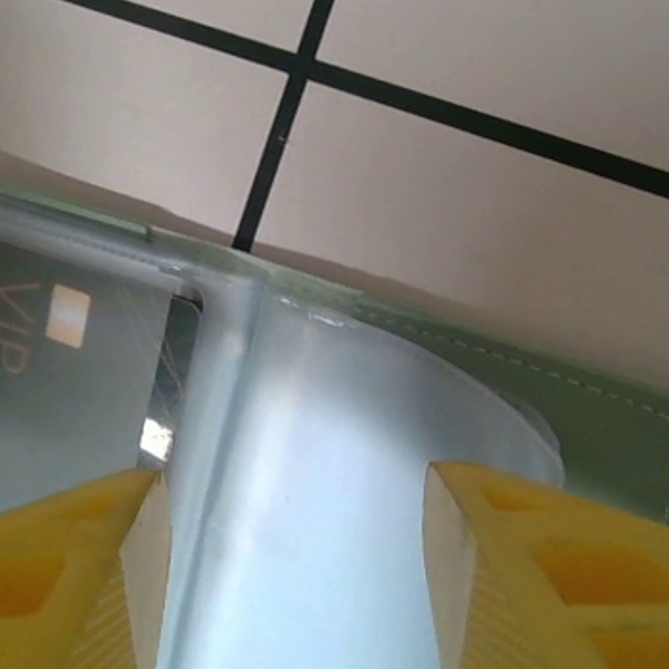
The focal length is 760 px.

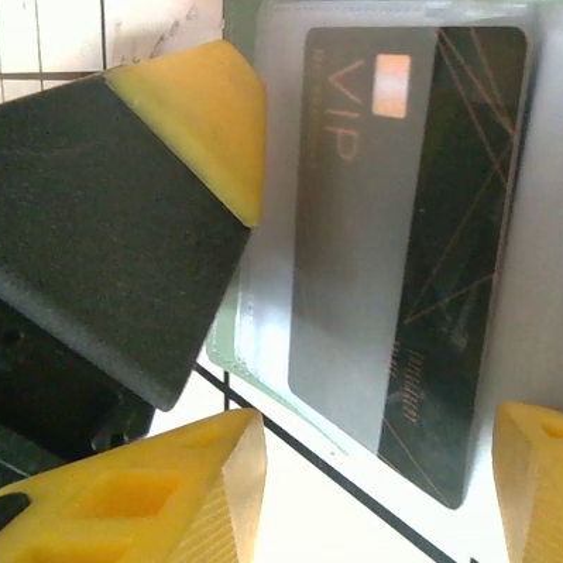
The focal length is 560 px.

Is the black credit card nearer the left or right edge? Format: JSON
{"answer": "right"}
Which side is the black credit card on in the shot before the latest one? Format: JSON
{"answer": "left"}
